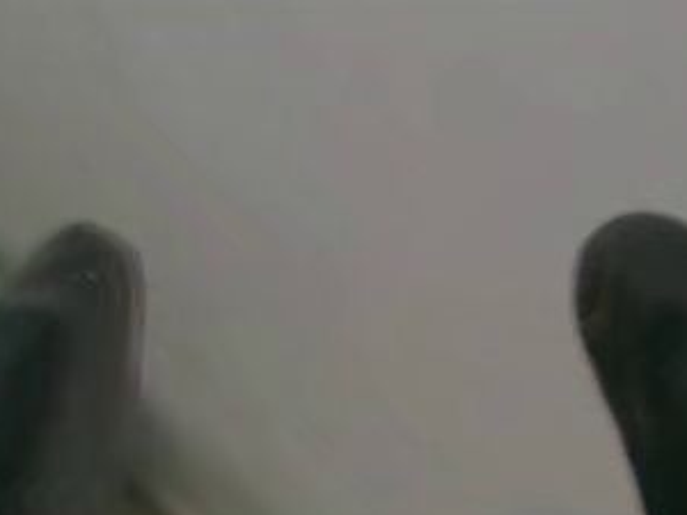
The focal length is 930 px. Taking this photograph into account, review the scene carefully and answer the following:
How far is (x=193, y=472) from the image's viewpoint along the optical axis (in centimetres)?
77.4

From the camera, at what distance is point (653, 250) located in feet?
0.307

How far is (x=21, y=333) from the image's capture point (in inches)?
2.84

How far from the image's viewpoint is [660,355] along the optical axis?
8.5cm

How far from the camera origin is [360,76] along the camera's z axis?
25.0 centimetres

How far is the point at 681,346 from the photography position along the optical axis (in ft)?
0.268

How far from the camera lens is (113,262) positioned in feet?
0.299
